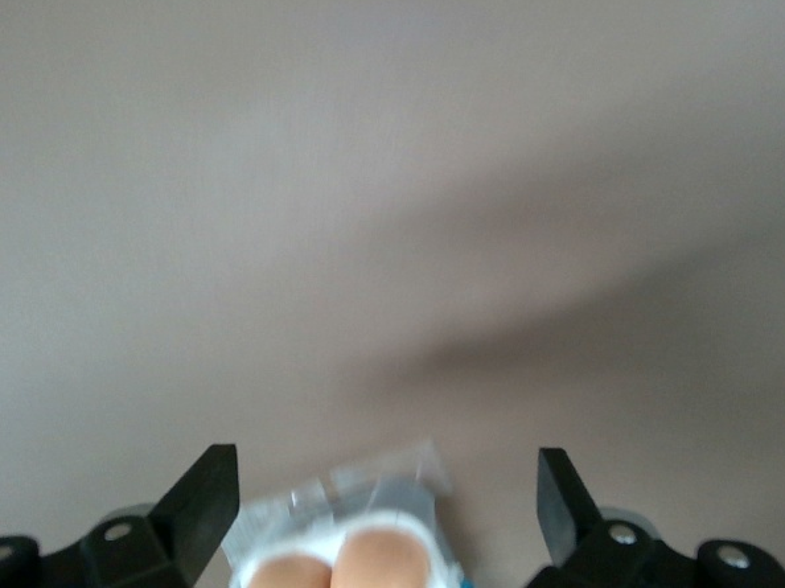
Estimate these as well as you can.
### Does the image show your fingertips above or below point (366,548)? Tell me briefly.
In the image, the fingertips are above point (366,548).

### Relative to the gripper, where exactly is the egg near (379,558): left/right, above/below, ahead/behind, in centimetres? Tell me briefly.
That's 0.9 cm to the left, 7.0 cm down and 4.8 cm forward.

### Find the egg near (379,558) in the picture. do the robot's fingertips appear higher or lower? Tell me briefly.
The robot's fingertips are higher in the picture.

